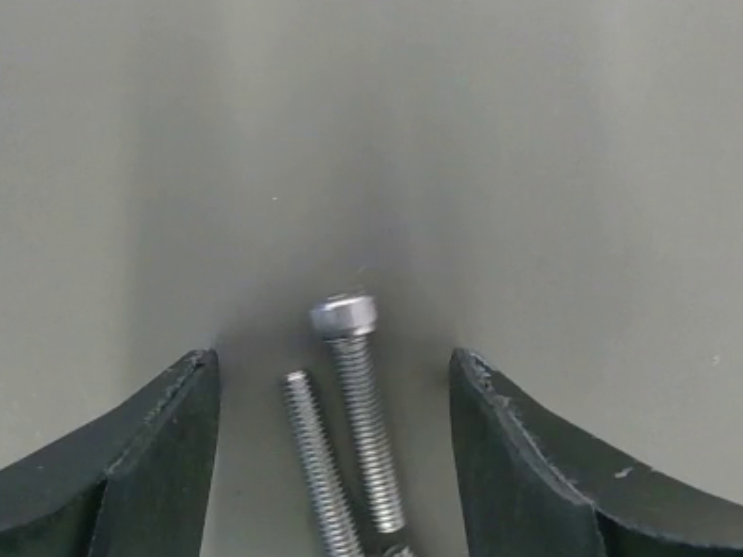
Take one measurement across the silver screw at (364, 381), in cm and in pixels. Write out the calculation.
Real size ~ 4.7 cm
Endpoints: (338, 295), (404, 513)
Size in the image = sqrt((404 - 338)**2 + (513 - 295)**2) = 228 px
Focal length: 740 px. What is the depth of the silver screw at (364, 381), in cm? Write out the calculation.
Distance from the camera = focal length * real size / size in the image = 740 * 4.7 / 228 = 15.3 cm
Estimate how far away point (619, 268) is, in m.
0.15
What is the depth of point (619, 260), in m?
0.15
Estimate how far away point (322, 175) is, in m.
0.15
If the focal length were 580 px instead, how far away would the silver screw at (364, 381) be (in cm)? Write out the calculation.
Distance from the camera = focal length * real size / size in the image = 580 * 4.7 / 228 = 12.0 cm
